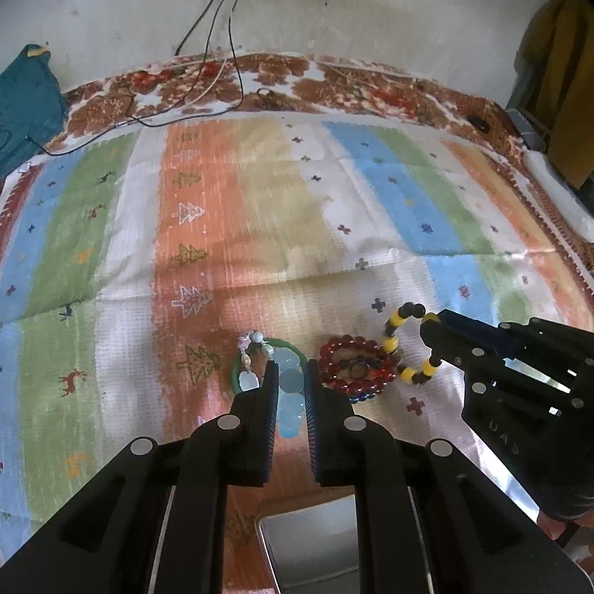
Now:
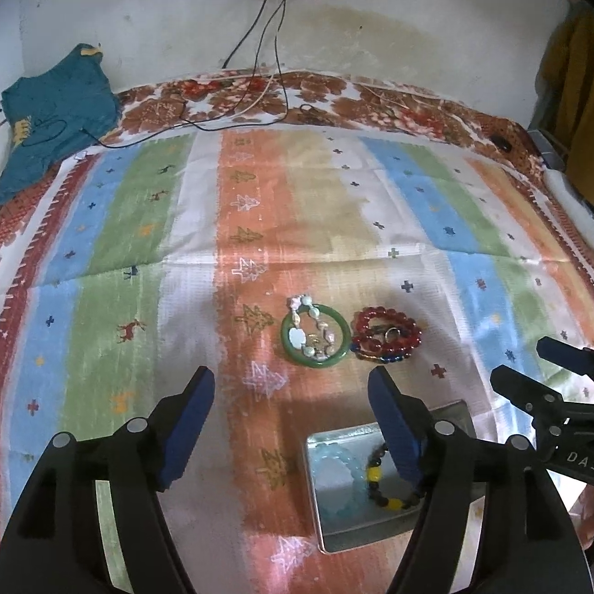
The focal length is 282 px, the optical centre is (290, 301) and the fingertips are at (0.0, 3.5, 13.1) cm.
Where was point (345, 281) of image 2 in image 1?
[304, 306]
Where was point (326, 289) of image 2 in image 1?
[282, 318]
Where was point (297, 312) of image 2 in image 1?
[246, 352]
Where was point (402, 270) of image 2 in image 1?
[372, 285]
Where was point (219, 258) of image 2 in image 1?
[157, 288]
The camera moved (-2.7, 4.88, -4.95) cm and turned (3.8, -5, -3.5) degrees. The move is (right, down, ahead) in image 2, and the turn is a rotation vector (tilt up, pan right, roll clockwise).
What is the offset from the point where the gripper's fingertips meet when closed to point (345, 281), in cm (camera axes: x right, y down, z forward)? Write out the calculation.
Same point in image 1: (304, 306)
Lens distortion: small
Corrected for the turn = (304, 306) rotated by (-3.8, 5, 3.5) degrees = (328, 326)
Shift in y = 326 - 281 = 45 px
Pixels from centre = 326 - 301 = 25 px
Depth = (focal length * move down - pixels from centre * move ahead) / shift = (282 * 4.88 - 25 * (-4.95)) / 45 = (1376.16 - (-123.75)) / 45 = 1499.91 / 45 = 33.3 cm
Right of the camera = (x - centre x) * depth / focal length = (345 - 290) * 33.3 / 282 = 6.5 cm
Down from the camera = (y - centre y) * depth / focal length = (281 - 301) * 33.3 / 282 = -2.4 cm
Offset = (right, down, depth) - fingertips = (6.5, -2.4, 33.3) - (0.0, 3.5, 13.1) = (6.5, -5.9, 20.2) cm
If I closed now, would that point be between the fingertips? no
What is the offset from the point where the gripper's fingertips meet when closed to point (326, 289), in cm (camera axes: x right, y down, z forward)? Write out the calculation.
Same point in image 1: (282, 318)
Lens distortion: small
Corrected for the turn = (282, 318) rotated by (-3.8, 5, 3.5) degrees = (305, 337)
Shift in y = 337 - 289 = 48 px
Pixels from centre = 337 - 301 = 36 px
Depth = (focal length * move down - pixels from centre * move ahead) / shift = (282 * 4.88 - 36 * (-4.95)) / 48 = (1376.16 - (-178.2)) / 48 = 1554.36 / 48 = 32.4 cm
Right of the camera = (x - centre x) * depth / focal length = (326 - 290) * 32.4 / 282 = 4.1 cm
Down from the camera = (y - centre y) * depth / focal length = (289 - 301) * 32.4 / 282 = -1.4 cm
Offset = (right, down, depth) - fingertips = (4.1, -1.4, 32.4) - (0.0, 3.5, 13.1) = (4.1, -4.9, 19.3) cm
If I closed now, would that point be between the fingertips? no
